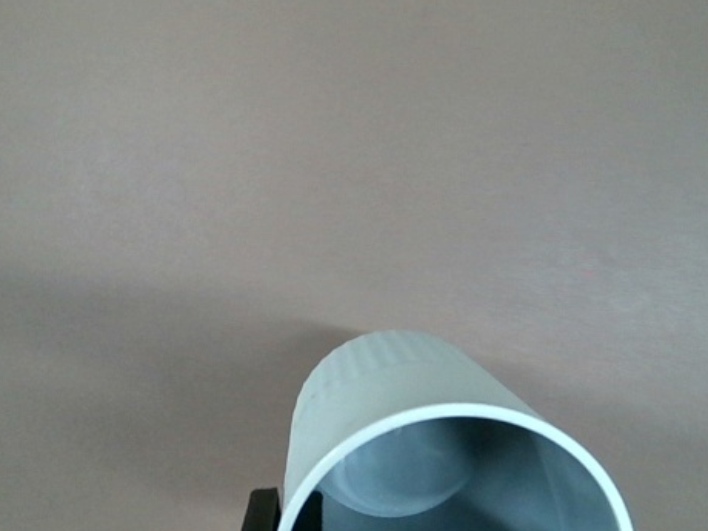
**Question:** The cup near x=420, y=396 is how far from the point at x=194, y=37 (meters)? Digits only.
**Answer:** 0.240

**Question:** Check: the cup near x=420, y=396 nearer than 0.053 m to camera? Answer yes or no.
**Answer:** No

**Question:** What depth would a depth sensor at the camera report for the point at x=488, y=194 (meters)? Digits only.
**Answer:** 0.289

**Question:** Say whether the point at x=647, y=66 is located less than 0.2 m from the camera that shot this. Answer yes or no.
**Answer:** No

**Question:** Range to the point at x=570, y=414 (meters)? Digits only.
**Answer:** 0.281

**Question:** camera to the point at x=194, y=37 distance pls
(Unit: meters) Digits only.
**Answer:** 0.298

